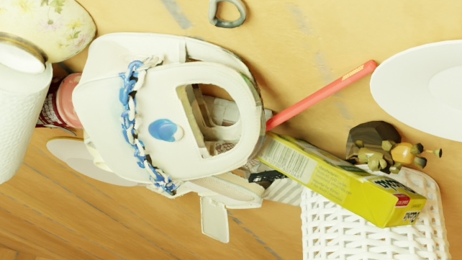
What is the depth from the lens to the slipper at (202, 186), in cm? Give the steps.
Edge pixels: (85, 148), (263, 194)
True span parallel to the image plane ≈ 25.0 cm
Span in the image = √((263 − 85)² + (194 − 148)²) = 184 px
Focal length ≈ 660 px
Distance = focal length × true span ÷ span in the image = 660 × 25.0 ÷ 184 = 89.7 cm
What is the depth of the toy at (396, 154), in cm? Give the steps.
Edge pixels: (348, 134), (427, 165)
True span parallel to the image plane ≈ 9.3 cm
Span in the image = √((427 − 348)² + (165 − 134)²) = 85 px
Distance = focal length × true span ÷ span in the image = 660 × 9.3 ÷ 85 = 72.2 cm
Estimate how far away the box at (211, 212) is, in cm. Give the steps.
Edge pixels: (145, 186), (262, 186)
True span parallel to the image plane ≈ 20.1 cm
Span in the image = 262 − 145 = 117 px
Distance = focal length × true span ÷ span in the image = 660 × 20.1 ÷ 117 = 113.4 cm
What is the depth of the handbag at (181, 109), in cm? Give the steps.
Edge pixels: (74, 108), (264, 108)
True span parallel to the image plane ≈ 21.0 cm
Span in the image = 264 − 74 = 190 px
Distance = focal length × true span ÷ span in the image = 660 × 21.0 ÷ 190 = 72.9 cm
